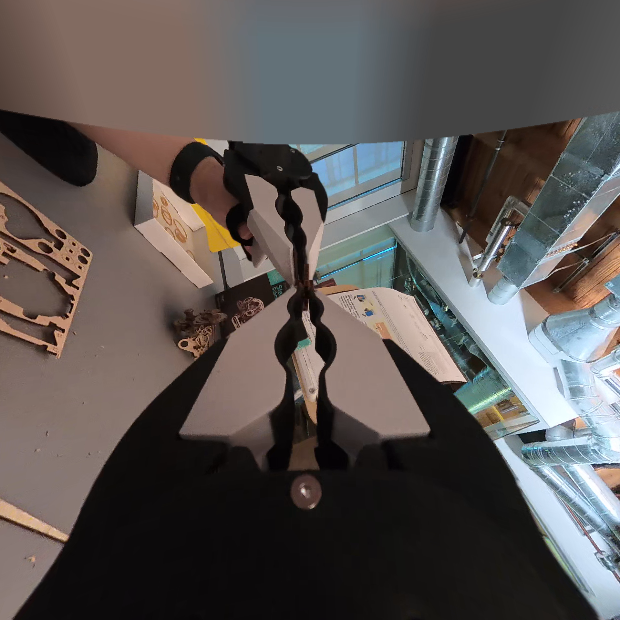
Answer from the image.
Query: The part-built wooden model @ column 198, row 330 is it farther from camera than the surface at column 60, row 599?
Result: yes
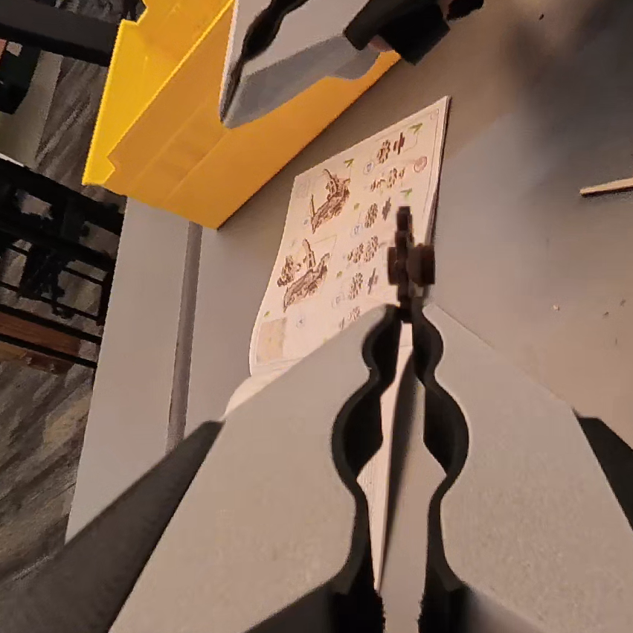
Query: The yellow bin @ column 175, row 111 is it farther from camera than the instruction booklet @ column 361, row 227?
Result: yes
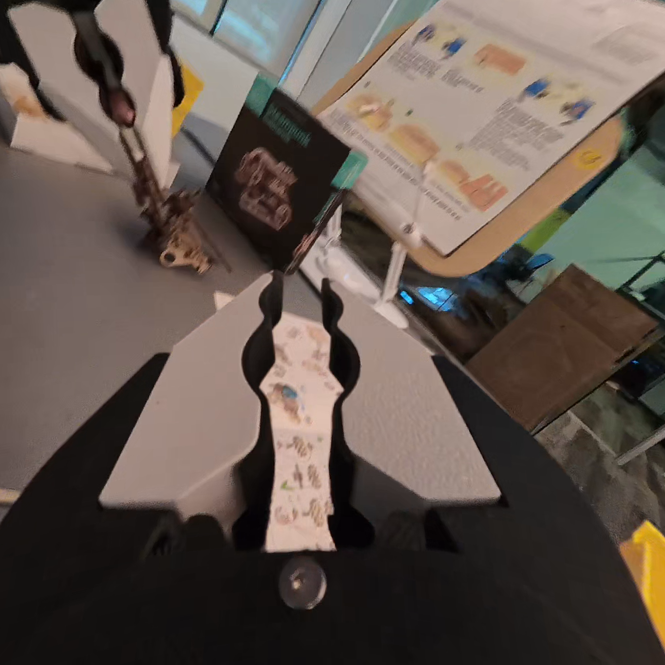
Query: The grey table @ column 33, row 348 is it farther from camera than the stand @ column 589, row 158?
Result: no
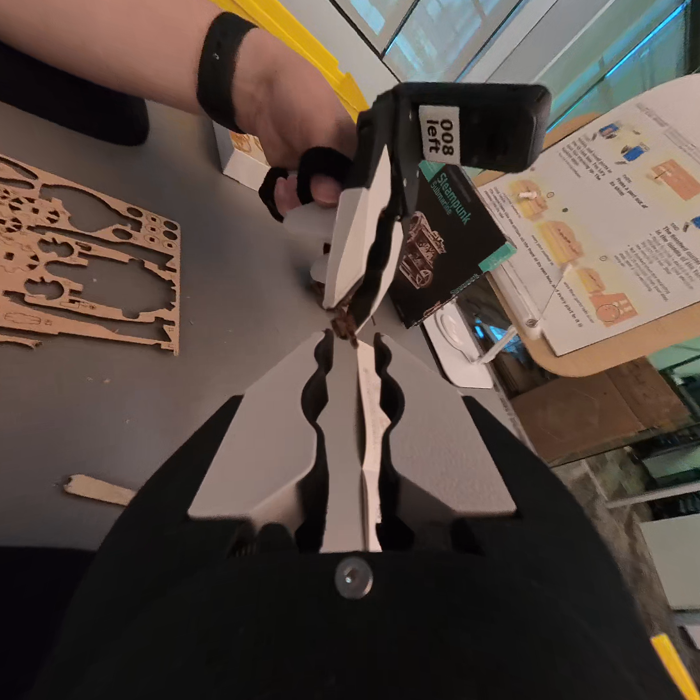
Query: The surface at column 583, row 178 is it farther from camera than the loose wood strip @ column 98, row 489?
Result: yes
